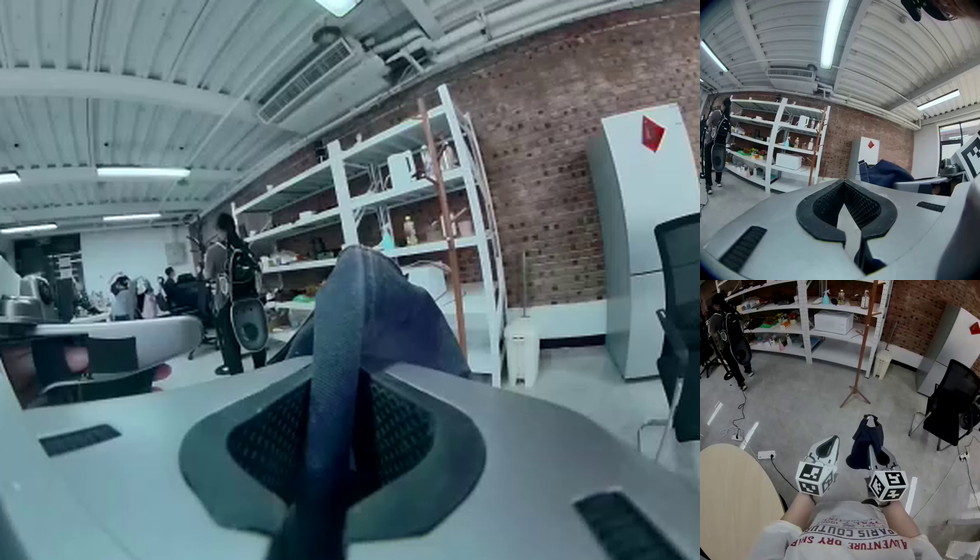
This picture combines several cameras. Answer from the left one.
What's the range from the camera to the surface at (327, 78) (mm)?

1744 mm, roughly.

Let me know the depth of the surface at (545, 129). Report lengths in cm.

Roughly 136.9 cm from the viewpoint.

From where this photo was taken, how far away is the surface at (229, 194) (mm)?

Looks like 4216 mm.

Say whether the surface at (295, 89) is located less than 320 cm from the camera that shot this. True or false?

true

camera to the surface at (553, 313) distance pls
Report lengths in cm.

I'd estimate 163.1 cm.

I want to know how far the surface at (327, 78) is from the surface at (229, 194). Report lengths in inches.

Around 128.4 in, point to point.

